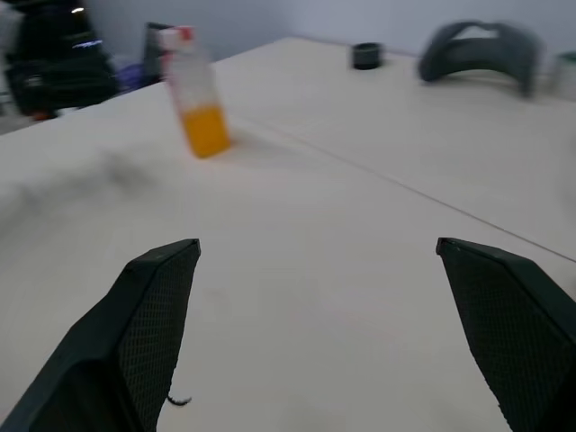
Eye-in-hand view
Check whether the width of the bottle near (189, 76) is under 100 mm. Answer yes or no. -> Yes
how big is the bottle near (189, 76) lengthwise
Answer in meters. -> About 0.162 m
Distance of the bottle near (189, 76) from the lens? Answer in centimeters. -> About 42.6 cm
